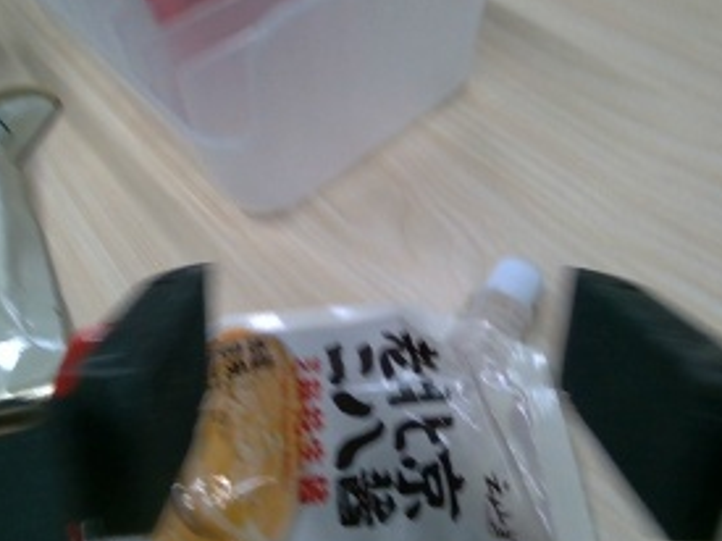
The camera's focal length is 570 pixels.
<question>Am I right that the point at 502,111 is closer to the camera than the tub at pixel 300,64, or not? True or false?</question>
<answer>false</answer>
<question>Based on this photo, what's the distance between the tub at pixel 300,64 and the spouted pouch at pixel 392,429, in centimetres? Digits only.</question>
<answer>11.2</answer>
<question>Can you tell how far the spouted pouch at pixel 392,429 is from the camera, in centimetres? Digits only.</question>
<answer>16.6</answer>
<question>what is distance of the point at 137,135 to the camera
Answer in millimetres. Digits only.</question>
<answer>266</answer>
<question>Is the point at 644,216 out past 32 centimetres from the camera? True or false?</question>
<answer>false</answer>
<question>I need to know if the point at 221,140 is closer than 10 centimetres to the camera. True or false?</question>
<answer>false</answer>
